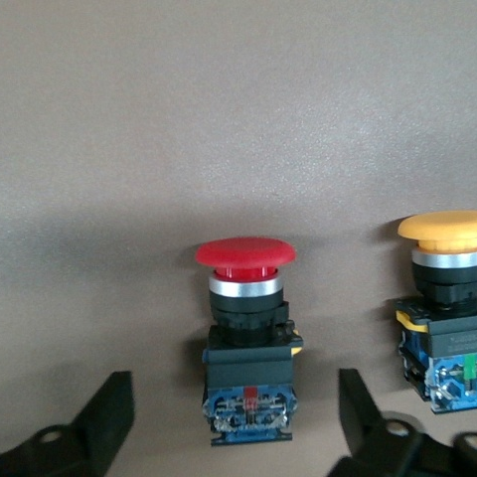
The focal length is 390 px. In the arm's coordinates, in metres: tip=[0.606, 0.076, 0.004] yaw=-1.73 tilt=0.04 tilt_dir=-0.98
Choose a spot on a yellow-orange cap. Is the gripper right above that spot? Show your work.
Yellow-orange cap: at (452, 226)
Spot straight below the gripper: (235, 380)
Error right in the picture ≈ 0.084 m
Error up in the picture ≈ 0.065 m
Picture right, in the arm's axes = (cos(yaw), sin(yaw)) = (cos(-1.73), sin(-1.73)) = (-0.159, -0.987)
Picture up, in the arm's axes = (-sin(yaw), cos(yaw)) = (0.987, -0.159)
Move = error right × picture right + error up × picture up = 0.084 × (-0.159, -0.987) + 0.065 × (0.987, -0.159) = (0.051, -0.093) m
Goal = tip + move = (0.606, 0.076) + (0.051, -0.093) = (0.657, -0.017) m
Length of the move = √(0.051² + (-0.093)²) = 0.106 m
Lined up (within 0.02 m)? 0.106 ≥ 0.02, so no
